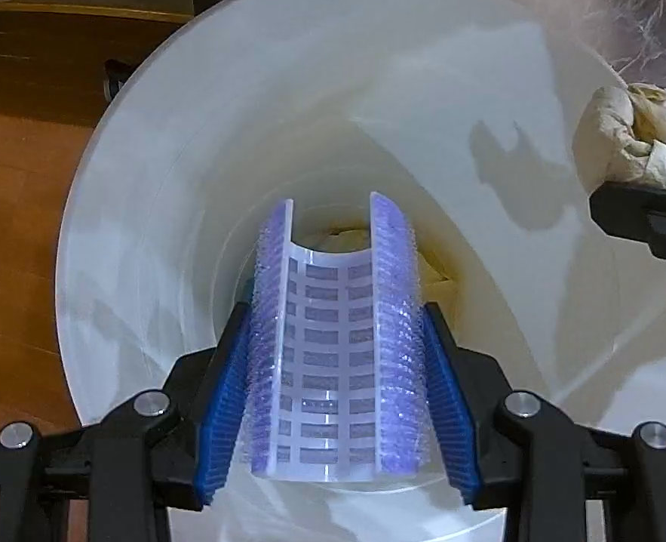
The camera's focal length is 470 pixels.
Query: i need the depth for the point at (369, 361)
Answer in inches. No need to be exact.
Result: That's 4 inches.
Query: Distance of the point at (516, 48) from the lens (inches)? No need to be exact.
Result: Looks like 8 inches.
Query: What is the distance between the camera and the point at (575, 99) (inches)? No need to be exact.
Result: Roughly 8 inches.
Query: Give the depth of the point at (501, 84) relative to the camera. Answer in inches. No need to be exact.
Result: 8 inches or so.
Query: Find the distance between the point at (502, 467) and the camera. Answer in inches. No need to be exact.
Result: 3 inches, roughly.
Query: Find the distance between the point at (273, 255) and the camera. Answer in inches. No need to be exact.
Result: It's about 5 inches away.
